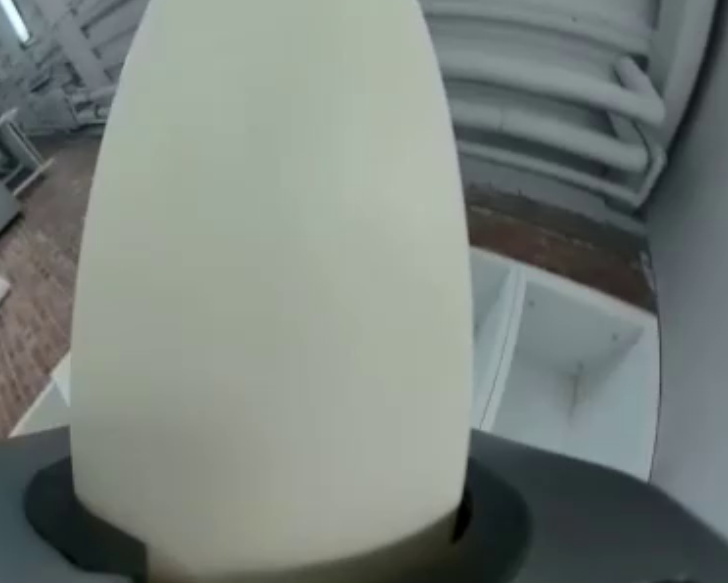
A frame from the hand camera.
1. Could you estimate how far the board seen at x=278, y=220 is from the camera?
55 millimeters
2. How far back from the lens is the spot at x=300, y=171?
57 millimeters
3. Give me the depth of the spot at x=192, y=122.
51 millimeters
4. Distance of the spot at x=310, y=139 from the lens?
57 millimeters
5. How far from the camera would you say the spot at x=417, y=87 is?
65 millimeters
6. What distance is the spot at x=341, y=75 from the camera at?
60 millimeters
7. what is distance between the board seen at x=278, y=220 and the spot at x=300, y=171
12 millimeters
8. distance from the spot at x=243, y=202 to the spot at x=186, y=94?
32 millimeters
